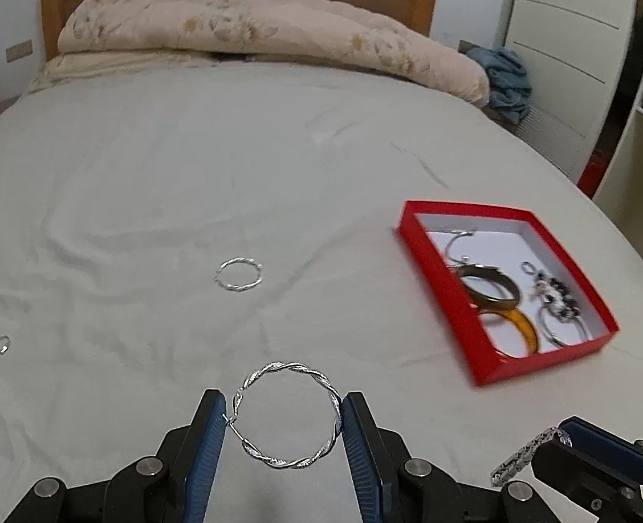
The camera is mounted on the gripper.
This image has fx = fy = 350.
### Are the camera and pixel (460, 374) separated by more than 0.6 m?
no

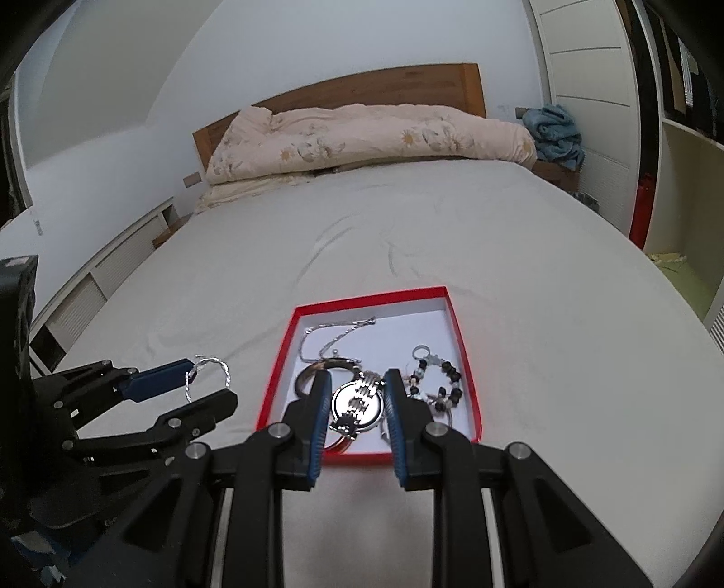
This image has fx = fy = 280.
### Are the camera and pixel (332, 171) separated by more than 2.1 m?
no

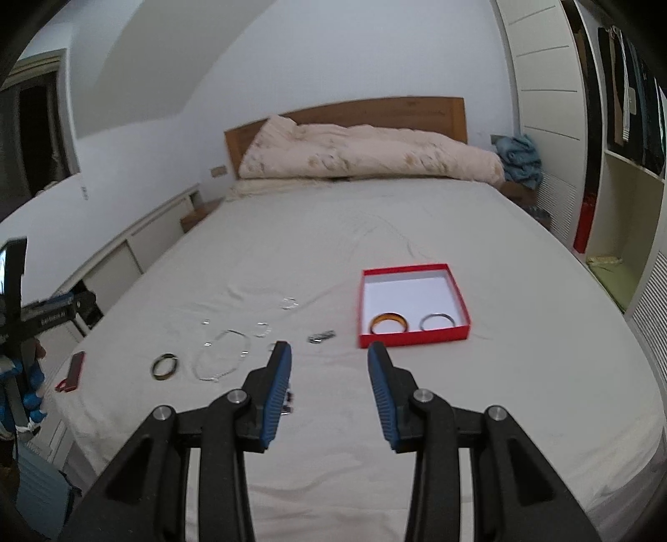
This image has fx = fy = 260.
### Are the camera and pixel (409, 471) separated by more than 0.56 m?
no

